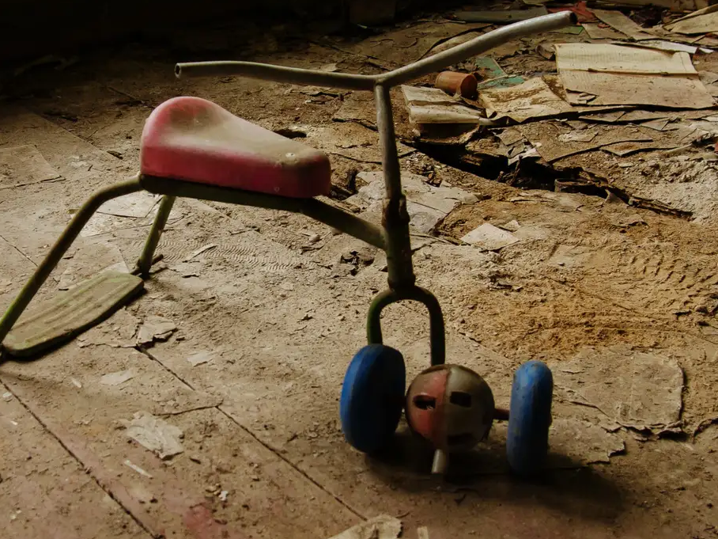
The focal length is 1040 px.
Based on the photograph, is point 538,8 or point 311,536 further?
point 538,8

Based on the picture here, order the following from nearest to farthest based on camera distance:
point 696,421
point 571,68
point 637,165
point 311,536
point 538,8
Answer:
point 311,536 < point 696,421 < point 637,165 < point 571,68 < point 538,8

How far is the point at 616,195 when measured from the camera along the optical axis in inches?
118

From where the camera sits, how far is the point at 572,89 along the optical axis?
369 cm

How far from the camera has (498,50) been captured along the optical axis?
13.8 ft

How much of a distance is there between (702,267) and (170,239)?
1.31 metres

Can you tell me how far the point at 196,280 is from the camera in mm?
2513

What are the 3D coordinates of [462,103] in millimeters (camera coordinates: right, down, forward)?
(346, -563, 3581)

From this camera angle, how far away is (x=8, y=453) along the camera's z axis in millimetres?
1894

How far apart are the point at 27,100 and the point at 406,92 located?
1420 mm

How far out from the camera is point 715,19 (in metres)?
4.50

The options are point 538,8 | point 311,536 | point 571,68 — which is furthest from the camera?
point 538,8

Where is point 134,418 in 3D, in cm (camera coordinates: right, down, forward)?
(-44, 29, 199)

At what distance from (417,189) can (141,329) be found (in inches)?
40.2

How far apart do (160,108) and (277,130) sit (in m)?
1.51

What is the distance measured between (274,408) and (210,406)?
127 millimetres

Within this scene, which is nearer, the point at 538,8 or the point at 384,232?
the point at 384,232

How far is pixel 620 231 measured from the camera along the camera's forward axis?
9.10 feet

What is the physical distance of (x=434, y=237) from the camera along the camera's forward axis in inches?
108

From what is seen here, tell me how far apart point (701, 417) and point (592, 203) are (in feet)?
3.39

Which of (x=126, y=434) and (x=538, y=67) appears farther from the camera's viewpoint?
(x=538, y=67)

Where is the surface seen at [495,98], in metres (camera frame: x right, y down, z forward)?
(0.46, -0.59, 3.66)

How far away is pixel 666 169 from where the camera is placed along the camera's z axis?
10.1 ft
